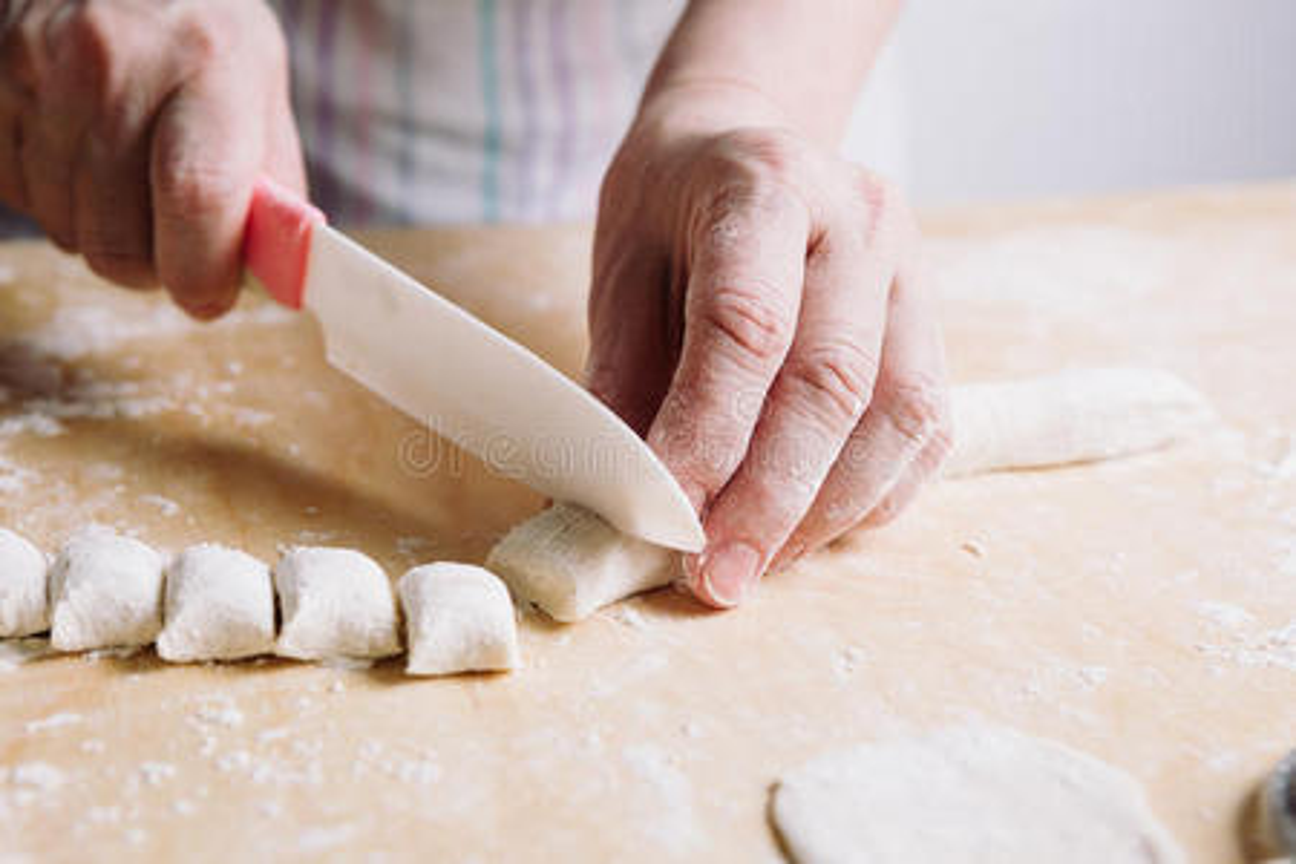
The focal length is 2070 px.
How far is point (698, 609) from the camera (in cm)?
57.5
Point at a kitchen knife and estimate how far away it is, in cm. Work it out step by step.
Pixel: (465, 375)
Opposite edges: (252, 226), (701, 542)
Size in pixels = √((701 - 252)² + (542 - 226)²) = 549 px
Real size ≈ 16.0 cm
Distance from the camera = focal length · real size / size in pixels = 2070 · 16.0 / 549 = 60.3 cm
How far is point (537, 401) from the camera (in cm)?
57.7
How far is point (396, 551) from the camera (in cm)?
60.3
